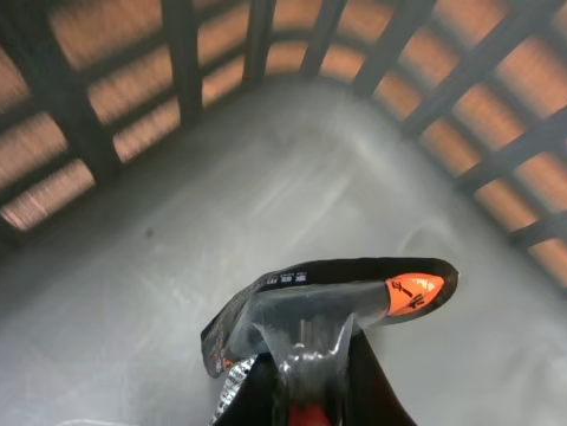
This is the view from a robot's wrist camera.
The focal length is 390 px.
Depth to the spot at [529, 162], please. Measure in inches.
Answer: 5.4 inches
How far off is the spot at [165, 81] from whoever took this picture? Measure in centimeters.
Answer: 12.3 centimeters
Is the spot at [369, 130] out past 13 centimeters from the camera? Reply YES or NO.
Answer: YES
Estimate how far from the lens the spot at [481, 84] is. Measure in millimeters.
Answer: 131 millimeters
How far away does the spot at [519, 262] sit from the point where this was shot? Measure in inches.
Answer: 6.6 inches
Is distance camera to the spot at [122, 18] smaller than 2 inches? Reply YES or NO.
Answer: NO
